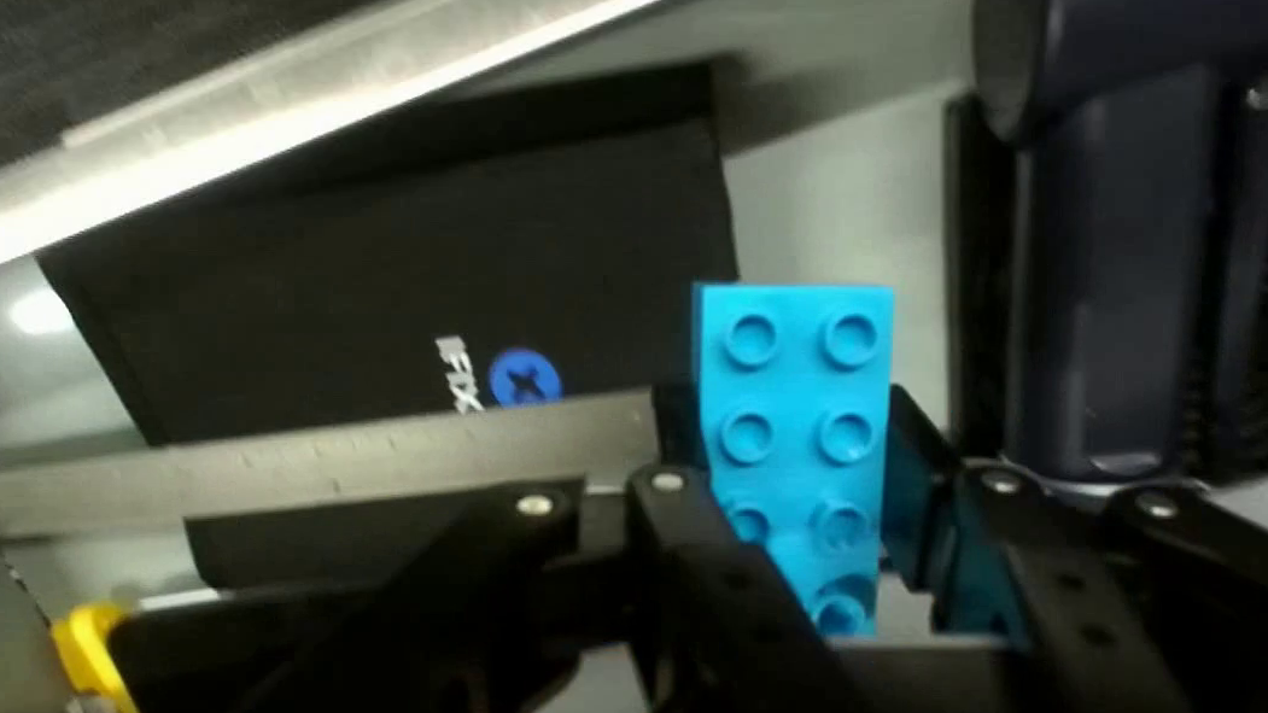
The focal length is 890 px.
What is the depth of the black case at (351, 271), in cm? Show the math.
Real size ≈ 20.4 cm
Endpoints: (72, 311), (729, 217)
Size in pixels = √((729 − 72)² + (311 − 217)²) = 664 px
Depth = focal length × real size ÷ size in pixels = 890 × 20.4 ÷ 664 = 27.3 cm
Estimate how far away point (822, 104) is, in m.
0.26
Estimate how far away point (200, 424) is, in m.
0.29
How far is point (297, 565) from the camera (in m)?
0.29
